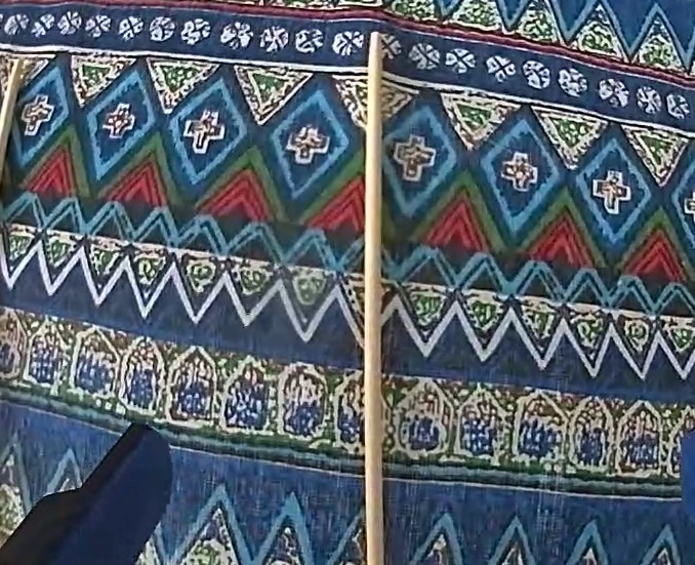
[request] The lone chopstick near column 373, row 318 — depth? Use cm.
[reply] 19.5
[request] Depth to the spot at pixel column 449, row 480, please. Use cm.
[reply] 18.7
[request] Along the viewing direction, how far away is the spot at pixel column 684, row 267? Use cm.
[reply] 20.1
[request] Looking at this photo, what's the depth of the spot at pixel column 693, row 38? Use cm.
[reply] 22.2
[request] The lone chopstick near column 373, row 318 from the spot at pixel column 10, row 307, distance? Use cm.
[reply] 12.7
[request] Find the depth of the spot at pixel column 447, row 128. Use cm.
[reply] 21.3
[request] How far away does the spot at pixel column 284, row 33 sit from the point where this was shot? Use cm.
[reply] 22.2
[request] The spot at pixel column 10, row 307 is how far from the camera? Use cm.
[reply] 20.0
